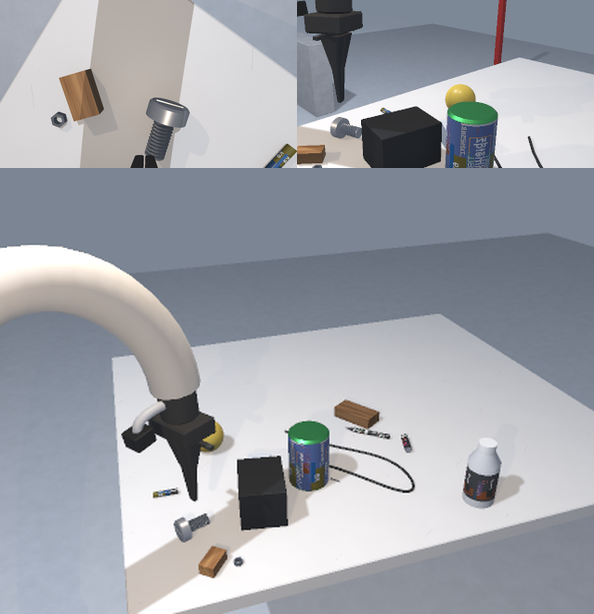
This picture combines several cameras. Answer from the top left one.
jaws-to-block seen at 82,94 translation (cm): left 5.8, then up 3.1, then forward 6.3
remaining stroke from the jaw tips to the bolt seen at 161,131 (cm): 5.2
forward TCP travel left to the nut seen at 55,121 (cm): 7.9
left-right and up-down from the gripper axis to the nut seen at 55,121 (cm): left 9.0, then up 0.1
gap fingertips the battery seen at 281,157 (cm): 15.2
